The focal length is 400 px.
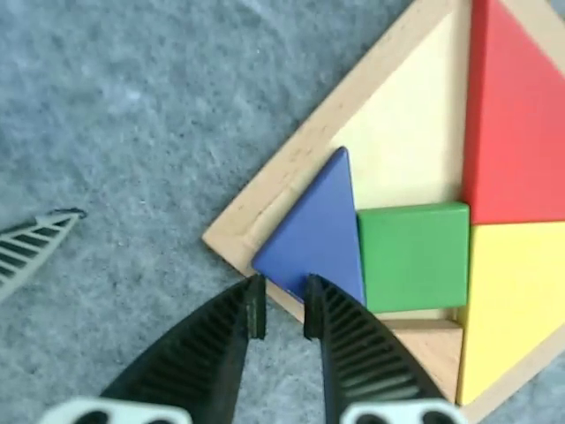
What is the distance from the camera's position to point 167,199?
0.436 ft

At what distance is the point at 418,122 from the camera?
126 mm

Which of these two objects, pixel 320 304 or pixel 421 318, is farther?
pixel 421 318

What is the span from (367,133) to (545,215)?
62mm

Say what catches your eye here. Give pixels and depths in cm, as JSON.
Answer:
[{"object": "dark blue triangle", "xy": [322, 239], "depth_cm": 12.5}, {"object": "red triangle", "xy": [516, 116], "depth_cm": 12.0}, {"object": "green square", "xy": [413, 257], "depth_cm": 12.9}, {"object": "square wooden tray", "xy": [312, 150], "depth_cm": 12.3}, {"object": "yellow triangle", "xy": [516, 291], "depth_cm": 13.4}]

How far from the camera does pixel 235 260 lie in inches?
5.11

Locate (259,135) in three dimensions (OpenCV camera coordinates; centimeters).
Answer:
(-1.1, -2.5, 12.9)

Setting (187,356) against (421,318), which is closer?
(187,356)

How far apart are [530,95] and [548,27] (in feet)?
0.06

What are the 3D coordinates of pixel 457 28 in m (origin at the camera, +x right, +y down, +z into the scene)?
(0.049, -0.055, 0.120)

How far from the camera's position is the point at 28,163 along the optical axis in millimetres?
129

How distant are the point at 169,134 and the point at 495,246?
11.1 cm

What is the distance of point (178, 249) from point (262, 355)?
0.05 metres

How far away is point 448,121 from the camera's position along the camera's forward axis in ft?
0.41

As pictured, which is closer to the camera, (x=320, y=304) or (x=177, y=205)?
(x=320, y=304)

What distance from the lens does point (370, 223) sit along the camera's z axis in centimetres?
12.5

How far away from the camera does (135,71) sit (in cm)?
12.3

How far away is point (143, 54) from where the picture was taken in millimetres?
122
